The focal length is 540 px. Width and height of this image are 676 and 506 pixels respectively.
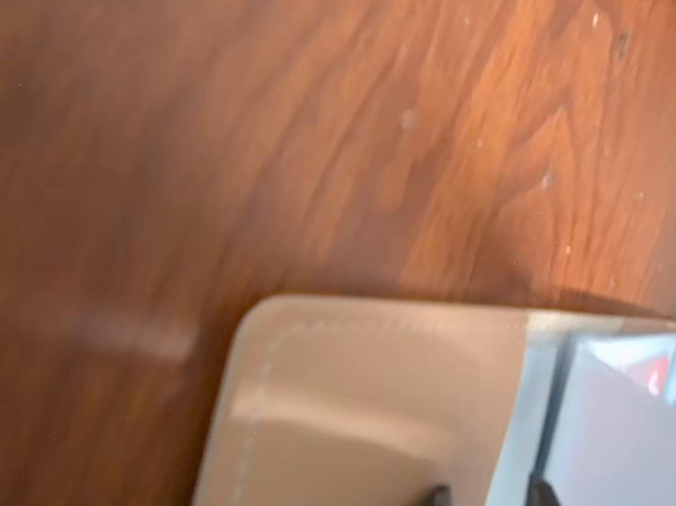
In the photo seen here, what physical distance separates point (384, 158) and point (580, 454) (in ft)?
0.250

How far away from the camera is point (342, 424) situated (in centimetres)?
8.7

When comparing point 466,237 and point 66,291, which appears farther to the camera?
point 466,237

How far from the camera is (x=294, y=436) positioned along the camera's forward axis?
83 mm

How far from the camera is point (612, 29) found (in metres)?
0.103

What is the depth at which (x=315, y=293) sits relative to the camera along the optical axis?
81mm

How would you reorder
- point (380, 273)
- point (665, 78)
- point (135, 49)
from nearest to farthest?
point (135, 49) < point (380, 273) < point (665, 78)

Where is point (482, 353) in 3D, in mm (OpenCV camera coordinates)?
(27, 18, 100)

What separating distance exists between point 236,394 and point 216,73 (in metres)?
0.037

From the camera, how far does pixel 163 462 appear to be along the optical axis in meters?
0.076

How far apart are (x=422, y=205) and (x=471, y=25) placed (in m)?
0.029

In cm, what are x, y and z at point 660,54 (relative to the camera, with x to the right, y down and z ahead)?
(8.0, -4.7, 11.6)

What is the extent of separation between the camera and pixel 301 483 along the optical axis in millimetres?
85

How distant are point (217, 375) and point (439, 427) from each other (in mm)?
42

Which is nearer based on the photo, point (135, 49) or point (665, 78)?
point (135, 49)

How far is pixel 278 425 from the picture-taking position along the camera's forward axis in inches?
3.19

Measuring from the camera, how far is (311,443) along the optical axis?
8.4 centimetres

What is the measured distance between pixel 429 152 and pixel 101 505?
0.058 metres

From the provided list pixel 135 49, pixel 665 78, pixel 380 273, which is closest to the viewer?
pixel 135 49

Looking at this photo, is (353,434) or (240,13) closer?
(240,13)

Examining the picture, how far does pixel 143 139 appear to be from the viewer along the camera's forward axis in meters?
0.066

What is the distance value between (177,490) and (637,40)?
119 mm

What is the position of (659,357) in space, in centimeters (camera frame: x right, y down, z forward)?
(9.3, 3.0, 14.2)
